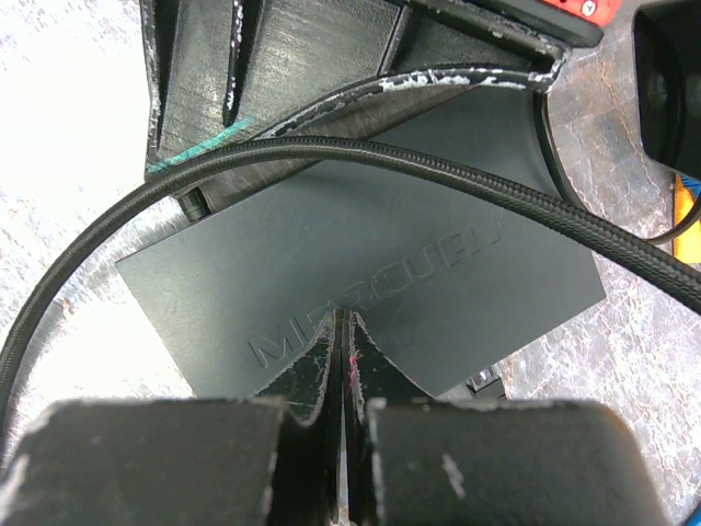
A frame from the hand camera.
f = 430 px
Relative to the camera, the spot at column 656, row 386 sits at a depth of 21.9 centimeters.
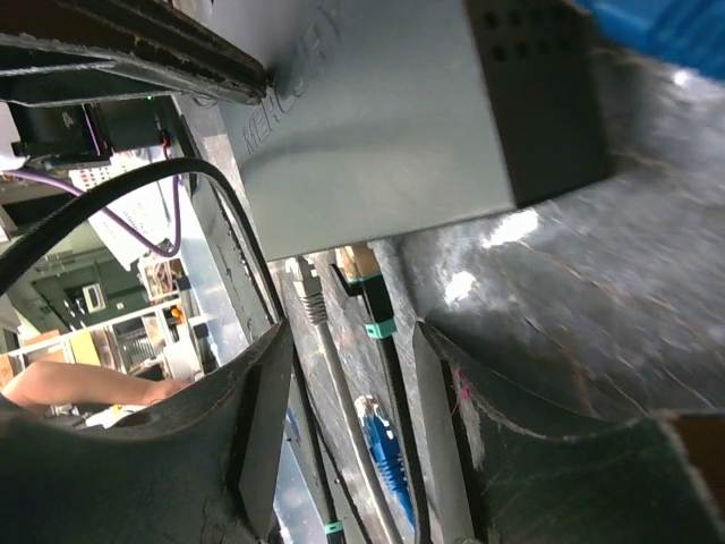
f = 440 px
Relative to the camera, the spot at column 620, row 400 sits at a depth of 9.2 centimeters.
